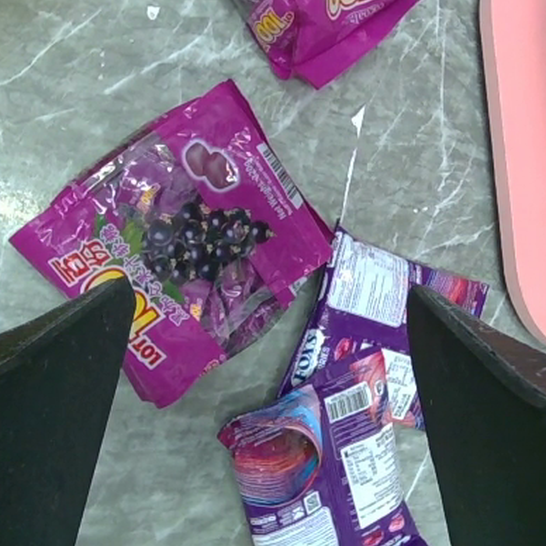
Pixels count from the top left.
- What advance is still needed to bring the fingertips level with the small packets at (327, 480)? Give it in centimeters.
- 2.6 centimeters from the fingertips.
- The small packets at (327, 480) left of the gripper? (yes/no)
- No
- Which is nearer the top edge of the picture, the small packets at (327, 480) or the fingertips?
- The fingertips are nearer the top of the picture than the small packets at (327, 480).
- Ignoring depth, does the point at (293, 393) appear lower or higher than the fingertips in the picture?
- The point at (293, 393) is lower in the picture.
